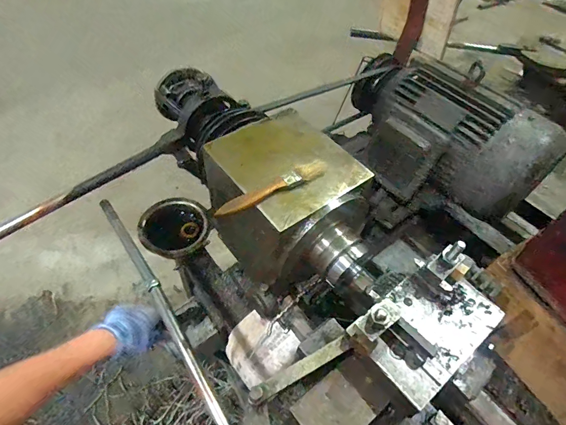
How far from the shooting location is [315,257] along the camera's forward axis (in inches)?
17.45

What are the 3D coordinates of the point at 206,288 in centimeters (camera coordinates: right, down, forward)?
(-15.0, 15.0, 69.2)

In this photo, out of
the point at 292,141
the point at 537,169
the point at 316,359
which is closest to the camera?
the point at 316,359

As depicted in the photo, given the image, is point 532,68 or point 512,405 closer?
point 512,405

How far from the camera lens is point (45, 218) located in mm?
524

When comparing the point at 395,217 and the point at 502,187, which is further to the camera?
the point at 395,217

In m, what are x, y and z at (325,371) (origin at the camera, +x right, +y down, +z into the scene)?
(0.053, 0.198, 0.439)

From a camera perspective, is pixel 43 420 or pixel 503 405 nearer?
pixel 503 405

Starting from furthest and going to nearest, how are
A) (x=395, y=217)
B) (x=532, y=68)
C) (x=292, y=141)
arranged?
(x=532, y=68)
(x=395, y=217)
(x=292, y=141)

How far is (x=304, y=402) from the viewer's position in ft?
1.34

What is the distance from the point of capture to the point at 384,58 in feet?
2.40

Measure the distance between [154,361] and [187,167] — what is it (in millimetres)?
907

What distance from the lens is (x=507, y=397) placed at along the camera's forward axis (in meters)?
0.57

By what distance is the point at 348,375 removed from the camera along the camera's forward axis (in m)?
0.44

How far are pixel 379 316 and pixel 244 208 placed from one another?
18.9cm

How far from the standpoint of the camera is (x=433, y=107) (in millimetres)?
614

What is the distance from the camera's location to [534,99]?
107.1cm

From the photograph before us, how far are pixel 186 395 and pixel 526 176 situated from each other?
1112 mm

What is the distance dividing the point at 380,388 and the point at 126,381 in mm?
1058

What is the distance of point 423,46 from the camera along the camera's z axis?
0.84 metres

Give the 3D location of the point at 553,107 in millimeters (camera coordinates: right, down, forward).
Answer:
(801, -309, 1042)

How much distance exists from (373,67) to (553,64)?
687 millimetres

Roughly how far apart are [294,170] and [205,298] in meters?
0.38
